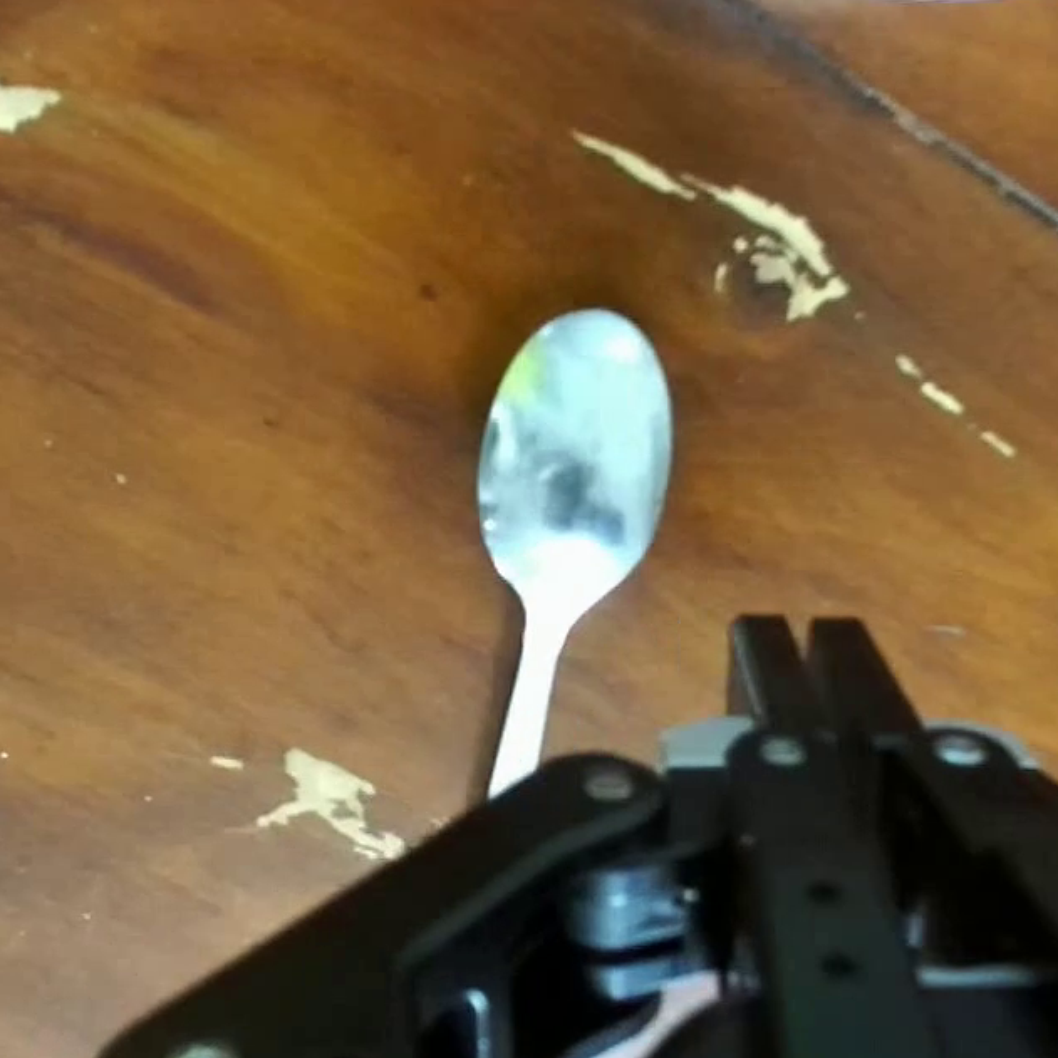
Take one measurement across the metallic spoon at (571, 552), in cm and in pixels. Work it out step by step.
True size ≈ 2.6 cm
Edges: (487, 552), (646, 552)
Apparent size = 646 − 487 = 159 px
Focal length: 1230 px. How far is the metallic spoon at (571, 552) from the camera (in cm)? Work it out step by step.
Depth = focal length × true size ÷ apparent size = 1230 × 2.6 ÷ 159 = 20.1 cm
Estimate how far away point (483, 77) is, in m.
0.189
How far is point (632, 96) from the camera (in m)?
0.191
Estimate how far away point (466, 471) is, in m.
0.207
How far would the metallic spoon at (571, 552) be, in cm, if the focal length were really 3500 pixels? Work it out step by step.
Depth = focal length × true size ÷ apparent size = 3500 × 2.6 ÷ 159 = 57.2 cm
